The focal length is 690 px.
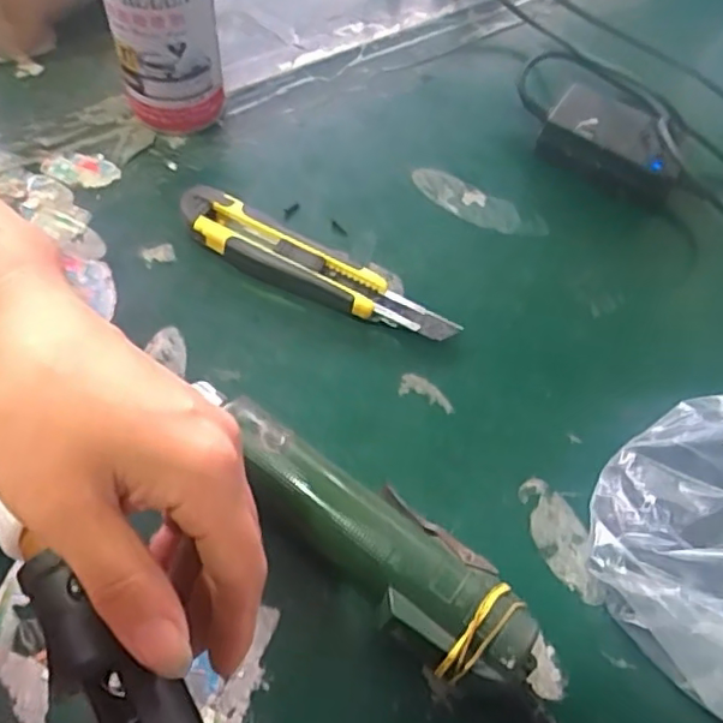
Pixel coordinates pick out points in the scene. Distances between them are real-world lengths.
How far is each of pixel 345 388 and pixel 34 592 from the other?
0.677 ft

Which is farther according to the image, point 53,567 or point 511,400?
point 511,400

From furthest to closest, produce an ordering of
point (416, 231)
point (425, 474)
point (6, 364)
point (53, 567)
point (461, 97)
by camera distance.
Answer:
point (461, 97) → point (416, 231) → point (425, 474) → point (53, 567) → point (6, 364)

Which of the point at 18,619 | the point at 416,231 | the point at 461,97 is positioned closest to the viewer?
the point at 18,619

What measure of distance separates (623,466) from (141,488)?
0.258m

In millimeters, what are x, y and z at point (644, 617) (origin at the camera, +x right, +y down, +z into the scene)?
(134, 121, 327)

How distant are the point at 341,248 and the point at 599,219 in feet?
0.584

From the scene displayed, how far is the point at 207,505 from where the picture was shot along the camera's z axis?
220 mm

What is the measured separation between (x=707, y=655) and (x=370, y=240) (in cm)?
29.2

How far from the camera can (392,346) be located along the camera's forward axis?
16.48 inches

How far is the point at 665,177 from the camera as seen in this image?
465mm

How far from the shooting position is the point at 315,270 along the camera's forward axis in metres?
0.415

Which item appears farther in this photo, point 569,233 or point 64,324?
point 569,233

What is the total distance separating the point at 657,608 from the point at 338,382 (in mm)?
200

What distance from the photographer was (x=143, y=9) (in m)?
0.391

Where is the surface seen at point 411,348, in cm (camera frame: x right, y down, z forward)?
(3.0, -0.8, 41.6)

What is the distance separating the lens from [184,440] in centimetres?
21.7

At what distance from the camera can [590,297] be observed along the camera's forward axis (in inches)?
17.53

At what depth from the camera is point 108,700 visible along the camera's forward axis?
0.711 feet

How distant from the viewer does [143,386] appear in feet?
0.731

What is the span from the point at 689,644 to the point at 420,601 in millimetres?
126

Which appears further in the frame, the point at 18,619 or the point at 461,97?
the point at 461,97

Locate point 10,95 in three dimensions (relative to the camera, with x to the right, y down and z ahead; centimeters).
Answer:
(-24.7, -18.7, 48.7)
